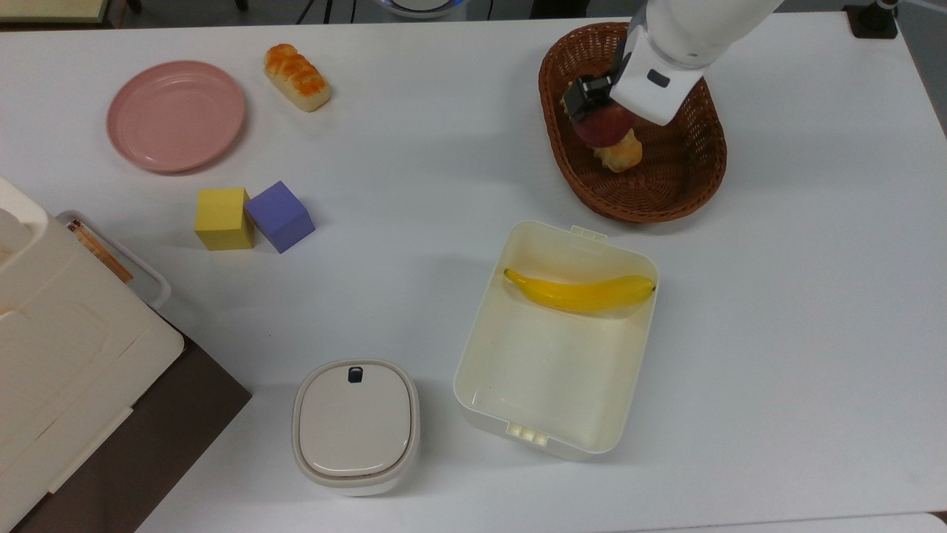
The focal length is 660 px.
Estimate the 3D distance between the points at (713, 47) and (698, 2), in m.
0.059
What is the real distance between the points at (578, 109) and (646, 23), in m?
0.160
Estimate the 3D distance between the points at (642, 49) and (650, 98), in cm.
4.6
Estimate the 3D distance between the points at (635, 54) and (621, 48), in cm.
7.4
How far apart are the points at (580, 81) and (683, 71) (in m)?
0.133
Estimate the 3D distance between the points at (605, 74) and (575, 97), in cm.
4.1
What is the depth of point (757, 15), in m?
0.527
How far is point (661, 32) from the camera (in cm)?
59.5
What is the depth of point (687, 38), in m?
0.576
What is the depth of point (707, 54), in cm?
59.7
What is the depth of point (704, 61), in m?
0.606
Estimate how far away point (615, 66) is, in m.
0.698
